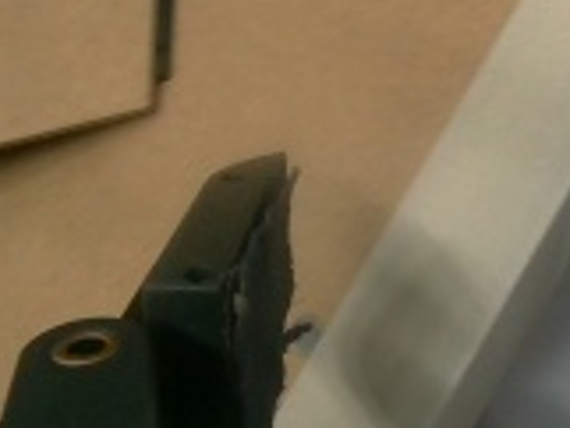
From the backing board near (327, 26) to the spot at (44, 383) it is 10.7cm.
In this image, the depth of the spot at (44, 383) is roughly 6.8cm.
The backing board near (327, 26) sits deeper in the scene than the pale wooden rail near (504, 238), by 5.0cm.
Checking the spot at (192, 313) against the spot at (203, 54), the one with less depth is the spot at (192, 313).
The pale wooden rail near (504, 238) and the spot at (384, 390) are 3.5cm apart.
The nearer to the camera, of the spot at (384, 390) and the spot at (515, 397), is the spot at (384, 390).
